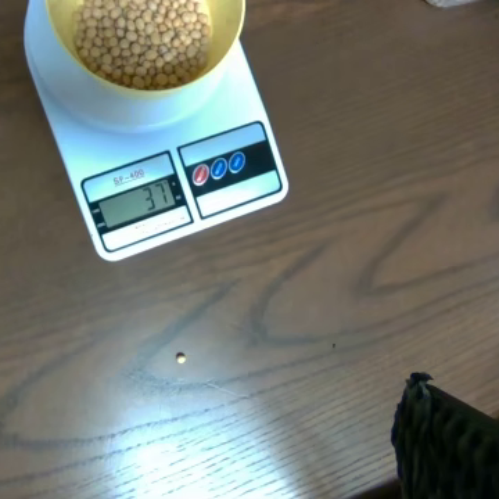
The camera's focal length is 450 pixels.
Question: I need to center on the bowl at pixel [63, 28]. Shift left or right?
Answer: Left, I think.

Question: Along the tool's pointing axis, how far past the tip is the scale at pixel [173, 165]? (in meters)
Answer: I'd say 0.251 meters.

